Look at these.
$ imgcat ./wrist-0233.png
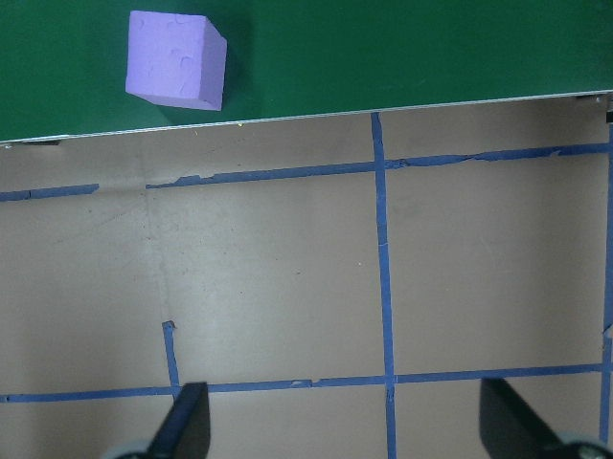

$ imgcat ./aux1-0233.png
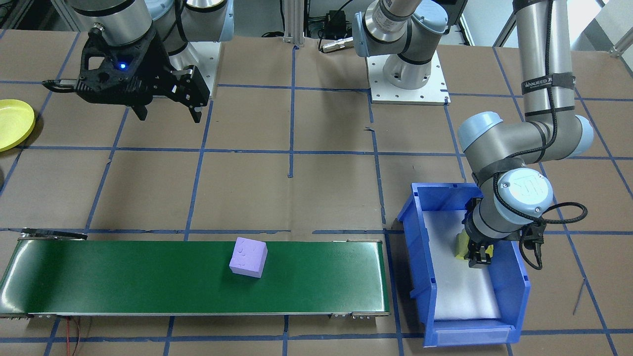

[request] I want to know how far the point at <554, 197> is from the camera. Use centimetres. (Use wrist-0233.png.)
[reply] Relative to the camera, the point at <554, 197> sits at a depth of 46.4 centimetres.
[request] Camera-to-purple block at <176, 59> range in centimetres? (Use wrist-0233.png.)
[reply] The distance between the lens and the purple block at <176, 59> is 33.1 centimetres.
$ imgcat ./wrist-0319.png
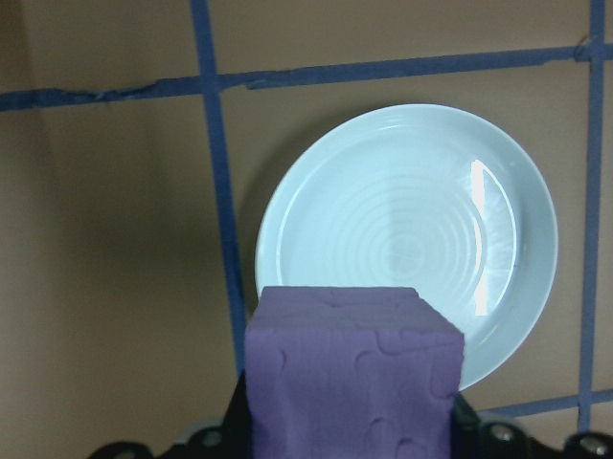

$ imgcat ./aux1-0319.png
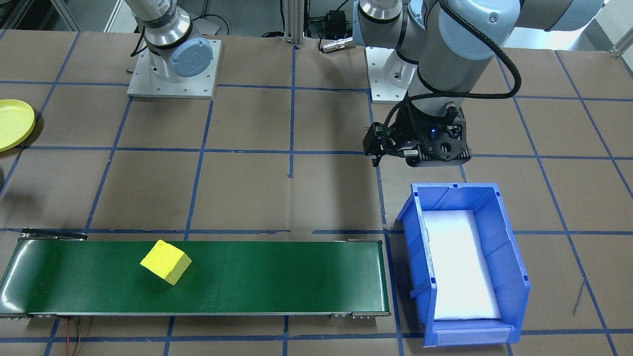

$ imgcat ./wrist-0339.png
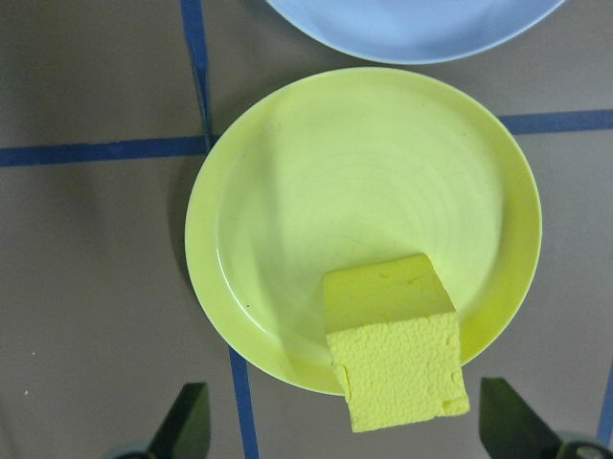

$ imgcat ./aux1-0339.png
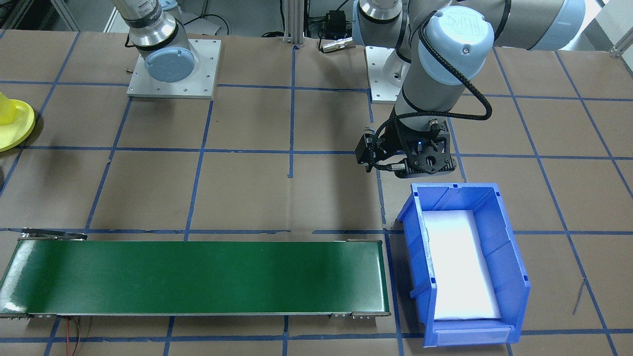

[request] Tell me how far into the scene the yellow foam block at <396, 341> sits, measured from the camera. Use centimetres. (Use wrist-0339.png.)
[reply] The camera's distance to the yellow foam block at <396, 341> comes out to 20.1 centimetres.
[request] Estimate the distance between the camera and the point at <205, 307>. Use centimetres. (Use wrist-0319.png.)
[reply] The point at <205, 307> appears at a camera distance of 28.0 centimetres.
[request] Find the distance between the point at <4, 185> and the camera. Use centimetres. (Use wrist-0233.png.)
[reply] The estimated depth of the point at <4, 185> from the camera is 48.6 centimetres.
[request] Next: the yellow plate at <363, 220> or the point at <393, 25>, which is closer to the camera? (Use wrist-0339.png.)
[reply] Looking at the yellow plate at <363, 220> and the point at <393, 25>, the camera sits closer to the point at <393, 25>.
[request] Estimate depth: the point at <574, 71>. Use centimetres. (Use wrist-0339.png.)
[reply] The image puts the point at <574, 71> at a depth of 22.5 centimetres.
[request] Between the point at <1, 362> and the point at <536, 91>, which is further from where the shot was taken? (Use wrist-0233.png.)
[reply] Looking at the point at <536, 91> and the point at <1, 362>, the one further back is the point at <1, 362>.
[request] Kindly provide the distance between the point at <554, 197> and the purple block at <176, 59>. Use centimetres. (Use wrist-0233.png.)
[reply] Straight-line distance, the point at <554, 197> to the purple block at <176, 59>: 39.1 centimetres.
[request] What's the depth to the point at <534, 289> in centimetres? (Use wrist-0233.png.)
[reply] The range from the camera to the point at <534, 289> is 48.0 centimetres.
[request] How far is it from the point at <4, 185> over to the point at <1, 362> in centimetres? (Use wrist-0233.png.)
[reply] The direct distance between the point at <4, 185> and the point at <1, 362> works out to 21.1 centimetres.
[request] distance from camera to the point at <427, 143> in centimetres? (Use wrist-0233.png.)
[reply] The range from the camera to the point at <427, 143> is 46.1 centimetres.
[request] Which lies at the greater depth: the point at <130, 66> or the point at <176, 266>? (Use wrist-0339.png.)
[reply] When the point at <130, 66> and the point at <176, 266> are compared by camera distance, the farther is the point at <176, 266>.
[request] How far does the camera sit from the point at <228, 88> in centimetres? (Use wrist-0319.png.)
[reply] As far as I can tell, the point at <228, 88> is 25.8 centimetres from the camera.
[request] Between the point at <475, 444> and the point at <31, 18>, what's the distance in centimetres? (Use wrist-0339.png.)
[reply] The point at <475, 444> and the point at <31, 18> are 37.1 centimetres apart.
